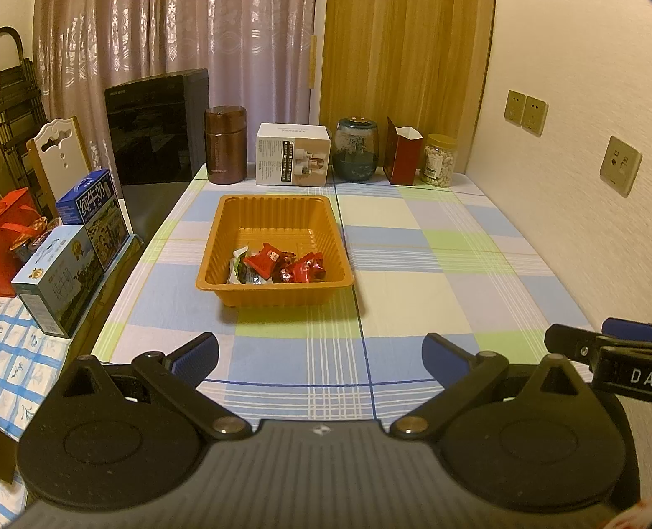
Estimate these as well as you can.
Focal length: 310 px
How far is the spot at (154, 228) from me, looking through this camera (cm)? 107.3 centimeters
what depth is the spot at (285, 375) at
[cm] 36.5 centimeters
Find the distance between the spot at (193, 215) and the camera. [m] 0.639 meters
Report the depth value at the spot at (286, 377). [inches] 14.3 inches
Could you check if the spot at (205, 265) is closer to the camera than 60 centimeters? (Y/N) Y
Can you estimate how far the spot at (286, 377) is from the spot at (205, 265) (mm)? 189 millimeters
